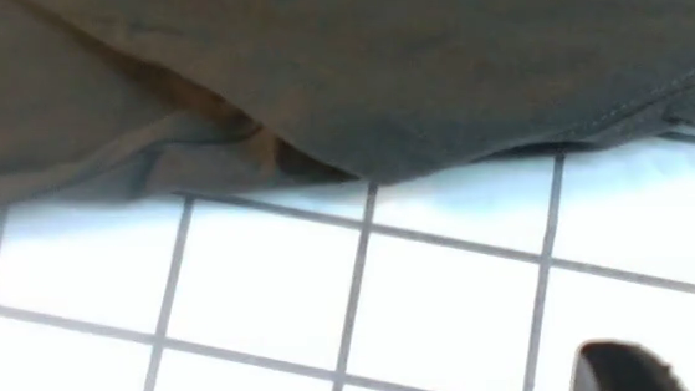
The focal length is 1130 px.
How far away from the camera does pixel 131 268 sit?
30.1cm

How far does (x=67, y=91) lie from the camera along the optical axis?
1.009 ft

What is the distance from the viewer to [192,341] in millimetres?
298

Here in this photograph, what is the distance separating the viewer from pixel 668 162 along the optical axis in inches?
12.12

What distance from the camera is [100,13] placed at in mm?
311

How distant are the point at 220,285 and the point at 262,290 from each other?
1.1 cm

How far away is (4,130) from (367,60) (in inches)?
4.00

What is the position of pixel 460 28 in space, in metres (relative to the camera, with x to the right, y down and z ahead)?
(0.031, -0.047, 0.312)

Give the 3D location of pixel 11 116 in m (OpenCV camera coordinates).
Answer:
(-0.092, -0.022, 0.306)

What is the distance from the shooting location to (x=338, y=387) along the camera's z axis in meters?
0.296

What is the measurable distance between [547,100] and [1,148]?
0.149m

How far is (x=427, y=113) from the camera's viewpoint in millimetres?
306

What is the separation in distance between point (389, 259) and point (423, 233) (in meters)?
0.011

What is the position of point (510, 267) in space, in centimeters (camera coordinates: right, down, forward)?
(4.3, 1.9, 30.2)

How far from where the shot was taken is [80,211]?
11.95 inches

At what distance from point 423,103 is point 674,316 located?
8.6cm

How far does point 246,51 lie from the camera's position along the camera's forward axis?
31.0cm

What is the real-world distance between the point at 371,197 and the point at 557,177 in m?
0.051
